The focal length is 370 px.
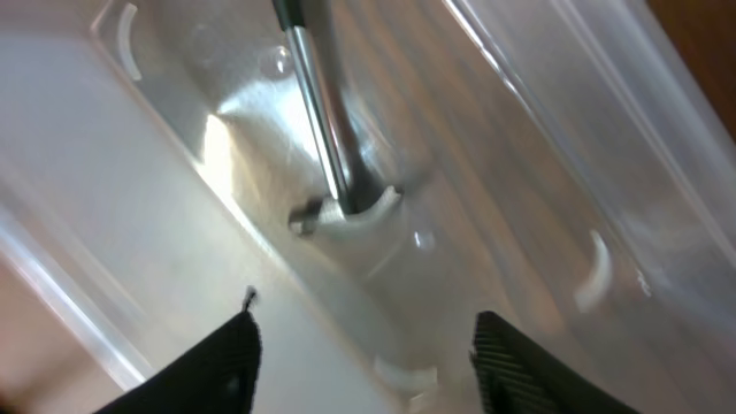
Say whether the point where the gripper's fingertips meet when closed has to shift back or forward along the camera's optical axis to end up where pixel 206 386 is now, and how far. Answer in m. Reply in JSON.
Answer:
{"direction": "back", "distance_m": 0.029}

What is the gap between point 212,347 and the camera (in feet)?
0.24

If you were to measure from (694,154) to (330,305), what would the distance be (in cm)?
20.1

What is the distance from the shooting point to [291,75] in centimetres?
19.5

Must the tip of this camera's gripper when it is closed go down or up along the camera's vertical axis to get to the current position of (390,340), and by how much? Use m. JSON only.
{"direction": "down", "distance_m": 0.048}

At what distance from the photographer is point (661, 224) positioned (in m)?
0.18

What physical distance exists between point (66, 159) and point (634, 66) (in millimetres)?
321

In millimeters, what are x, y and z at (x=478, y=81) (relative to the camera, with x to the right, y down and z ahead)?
(55, -60, 179)

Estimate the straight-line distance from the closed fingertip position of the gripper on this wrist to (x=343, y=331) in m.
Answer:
0.14

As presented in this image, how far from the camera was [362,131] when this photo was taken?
0.20 m

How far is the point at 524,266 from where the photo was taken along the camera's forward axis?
199 mm

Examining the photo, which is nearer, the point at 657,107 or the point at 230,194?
the point at 657,107

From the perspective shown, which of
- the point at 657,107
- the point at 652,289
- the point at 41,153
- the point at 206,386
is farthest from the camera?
the point at 41,153

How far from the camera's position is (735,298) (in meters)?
0.18

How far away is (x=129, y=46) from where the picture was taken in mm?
207

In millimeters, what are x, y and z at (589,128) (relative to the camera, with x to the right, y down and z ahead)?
(107, -37, 176)

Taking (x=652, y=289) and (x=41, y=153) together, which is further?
(x=41, y=153)

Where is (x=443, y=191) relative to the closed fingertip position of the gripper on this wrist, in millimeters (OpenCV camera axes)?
(42, -42, 102)

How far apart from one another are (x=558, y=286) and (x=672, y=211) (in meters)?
0.06

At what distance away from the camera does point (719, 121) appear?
16.5 cm

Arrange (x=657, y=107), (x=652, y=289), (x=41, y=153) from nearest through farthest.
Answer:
1. (x=657, y=107)
2. (x=652, y=289)
3. (x=41, y=153)

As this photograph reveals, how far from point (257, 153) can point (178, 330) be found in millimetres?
142

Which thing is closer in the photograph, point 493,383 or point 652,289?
point 493,383

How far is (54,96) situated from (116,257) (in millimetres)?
106

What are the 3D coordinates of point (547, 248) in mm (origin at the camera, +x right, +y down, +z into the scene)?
(96, 23, 195)

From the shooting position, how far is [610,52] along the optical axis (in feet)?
0.54

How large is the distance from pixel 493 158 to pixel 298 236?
11.7cm
